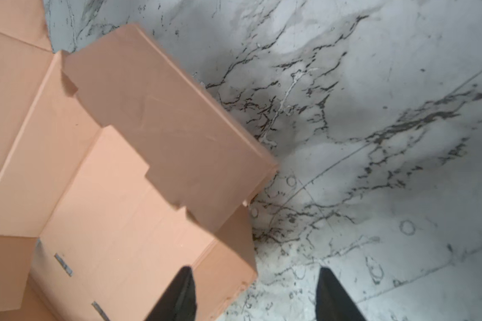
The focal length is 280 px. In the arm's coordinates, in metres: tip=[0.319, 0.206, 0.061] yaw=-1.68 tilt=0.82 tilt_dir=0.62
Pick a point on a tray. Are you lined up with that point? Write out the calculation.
Tray: at (108, 230)
Spot straight below the gripper: (320, 249)
Error right in the image ≈ -0.134 m
Error up in the image ≈ -0.004 m
Image right, in the arm's axes = (cos(yaw), sin(yaw)) = (cos(-1.68), sin(-1.68)) = (-0.109, -0.994)
Image up, in the arm's axes = (-sin(yaw), cos(yaw)) = (0.994, -0.109)
Move = error right · image right + error up · image up = -0.134 · (-0.109, -0.994) + (-0.004) · (0.994, -0.109) = (0.011, 0.134) m
Target = tip + move = (0.319, 0.206) + (0.011, 0.134) = (0.330, 0.340) m
Length of the move = √(0.011² + 0.134²) = 0.134 m
Lined up (within 0.02 m)? 0.134 ≥ 0.02, so no
